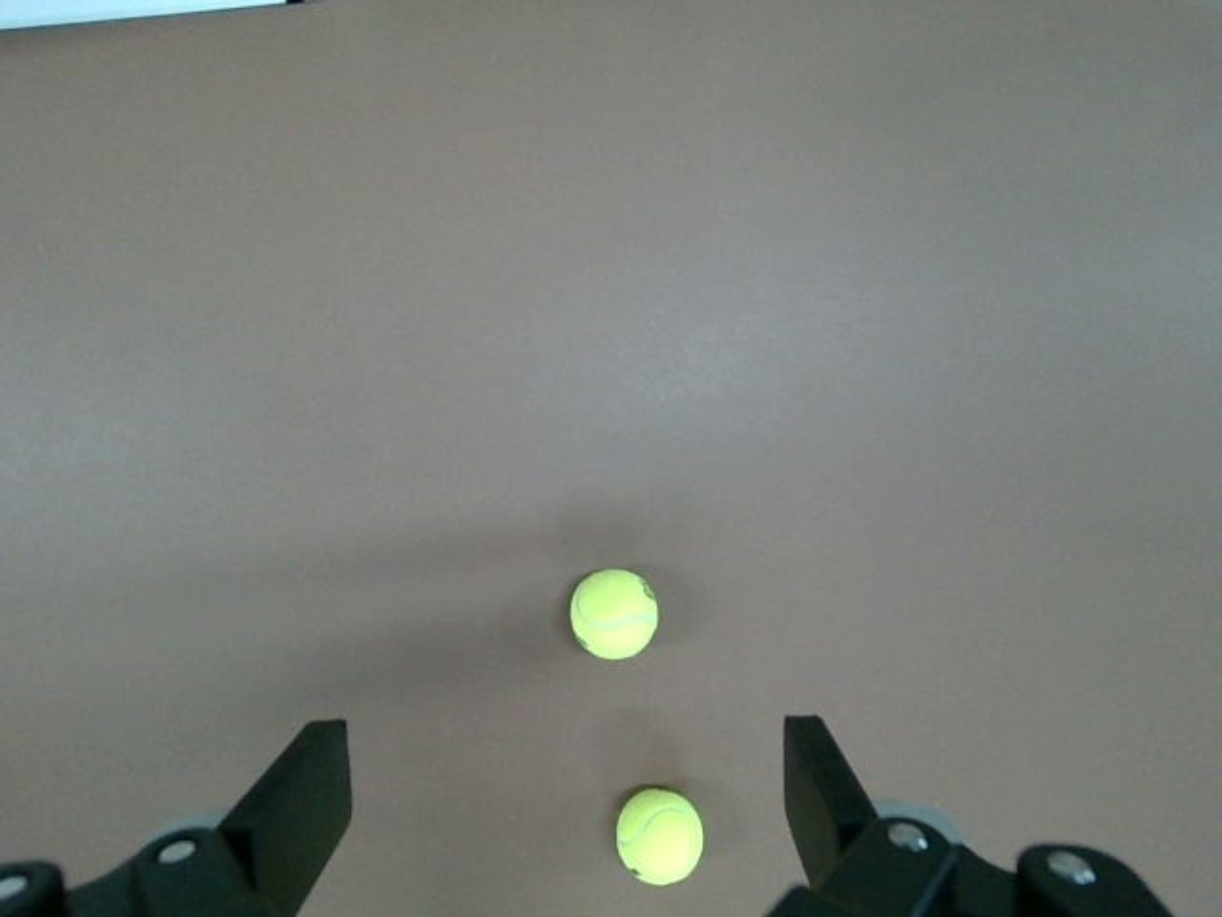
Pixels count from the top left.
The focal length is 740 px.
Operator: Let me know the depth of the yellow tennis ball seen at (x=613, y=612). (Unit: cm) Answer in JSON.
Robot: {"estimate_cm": 54.1}
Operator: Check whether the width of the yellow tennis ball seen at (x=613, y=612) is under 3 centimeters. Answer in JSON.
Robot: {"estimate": false}
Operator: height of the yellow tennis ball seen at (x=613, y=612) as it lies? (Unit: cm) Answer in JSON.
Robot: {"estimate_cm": 6.2}
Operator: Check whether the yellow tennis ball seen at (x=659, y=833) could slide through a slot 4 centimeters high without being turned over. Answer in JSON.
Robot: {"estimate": false}
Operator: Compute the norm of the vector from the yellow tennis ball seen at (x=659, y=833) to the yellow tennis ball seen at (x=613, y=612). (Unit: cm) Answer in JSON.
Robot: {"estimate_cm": 17.1}
